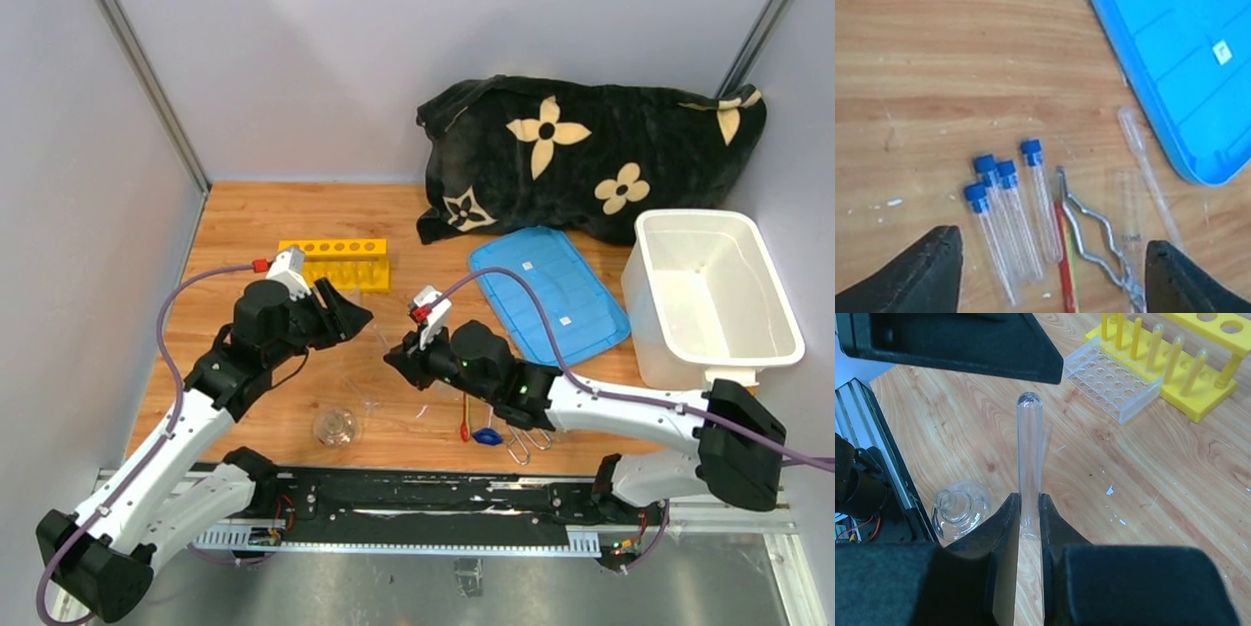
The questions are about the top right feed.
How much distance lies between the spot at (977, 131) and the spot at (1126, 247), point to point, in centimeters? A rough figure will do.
15 cm

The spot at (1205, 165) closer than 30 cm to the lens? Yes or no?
no

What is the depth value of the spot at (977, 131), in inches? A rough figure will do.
16 in

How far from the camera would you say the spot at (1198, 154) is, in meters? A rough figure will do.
0.53 m

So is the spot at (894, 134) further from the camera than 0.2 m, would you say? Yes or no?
yes

